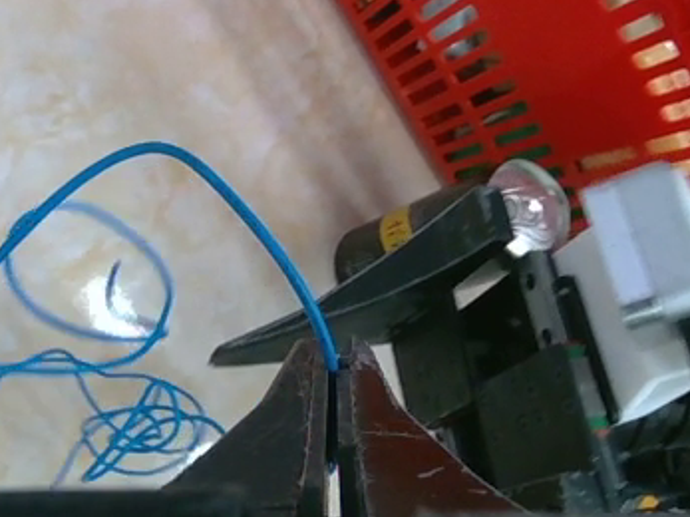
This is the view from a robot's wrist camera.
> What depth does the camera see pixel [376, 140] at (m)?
~0.536 m
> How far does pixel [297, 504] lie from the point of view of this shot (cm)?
~7.4 cm
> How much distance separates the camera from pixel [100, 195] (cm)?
~42.0 cm
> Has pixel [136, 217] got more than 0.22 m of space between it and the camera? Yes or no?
yes
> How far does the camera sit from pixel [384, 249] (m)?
~0.439 m
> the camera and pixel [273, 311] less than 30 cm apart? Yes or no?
no
